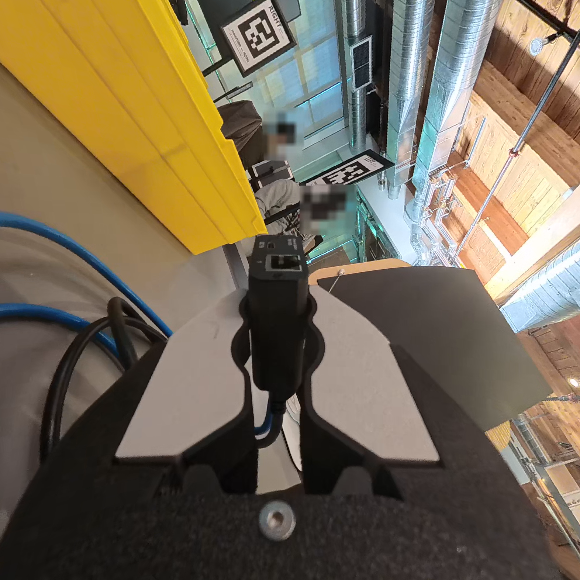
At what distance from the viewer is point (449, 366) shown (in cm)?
46.6

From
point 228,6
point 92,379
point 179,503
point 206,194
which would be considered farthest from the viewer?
point 228,6

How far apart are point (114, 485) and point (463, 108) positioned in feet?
14.744

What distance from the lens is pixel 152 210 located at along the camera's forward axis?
1.053 ft

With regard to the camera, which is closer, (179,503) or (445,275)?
(179,503)

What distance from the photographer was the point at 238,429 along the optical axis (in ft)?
0.219

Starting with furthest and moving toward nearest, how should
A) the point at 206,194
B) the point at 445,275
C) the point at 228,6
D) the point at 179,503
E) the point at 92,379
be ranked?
the point at 228,6
the point at 445,275
the point at 206,194
the point at 92,379
the point at 179,503

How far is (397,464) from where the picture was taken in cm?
6.0

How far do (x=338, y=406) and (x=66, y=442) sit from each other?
62 mm

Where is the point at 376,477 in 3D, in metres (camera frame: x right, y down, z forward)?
(0.018, 0.040, 0.060)

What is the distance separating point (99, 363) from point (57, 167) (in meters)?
0.148

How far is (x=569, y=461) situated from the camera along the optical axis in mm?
4105

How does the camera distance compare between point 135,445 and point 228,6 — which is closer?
point 135,445

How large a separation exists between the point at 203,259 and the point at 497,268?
17.874 ft

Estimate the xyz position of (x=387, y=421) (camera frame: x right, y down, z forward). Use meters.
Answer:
(0.023, 0.031, 0.068)

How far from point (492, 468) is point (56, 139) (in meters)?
0.313

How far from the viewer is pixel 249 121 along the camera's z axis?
2.819 meters

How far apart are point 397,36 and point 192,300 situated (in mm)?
4500

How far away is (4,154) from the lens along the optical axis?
172mm

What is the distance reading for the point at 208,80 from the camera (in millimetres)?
4960

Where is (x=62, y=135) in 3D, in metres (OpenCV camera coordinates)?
(-0.179, -0.120, 0.238)

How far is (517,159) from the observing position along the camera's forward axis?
143.31 inches

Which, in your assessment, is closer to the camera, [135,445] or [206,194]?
[135,445]
